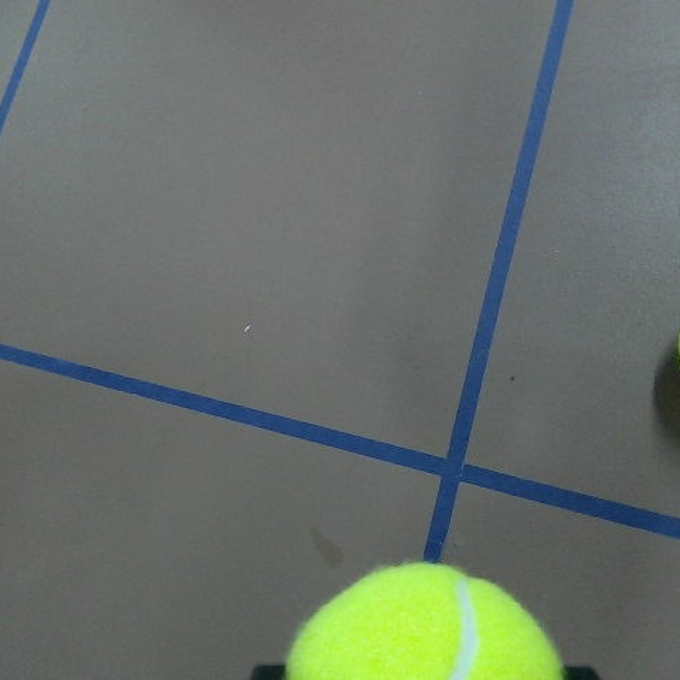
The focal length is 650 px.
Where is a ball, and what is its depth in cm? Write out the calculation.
Location: (412, 622)
Endpoints: (309, 621), (534, 621)
Span in pixels = 534 - 309 = 225 px
Physical span ≈ 5.3 cm
Distance = focal length * physical span / span in pixels = 650 * 5.3 / 225 = 15.3 cm
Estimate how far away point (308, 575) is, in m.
0.371
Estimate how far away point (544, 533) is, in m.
0.345
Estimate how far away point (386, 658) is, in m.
0.134
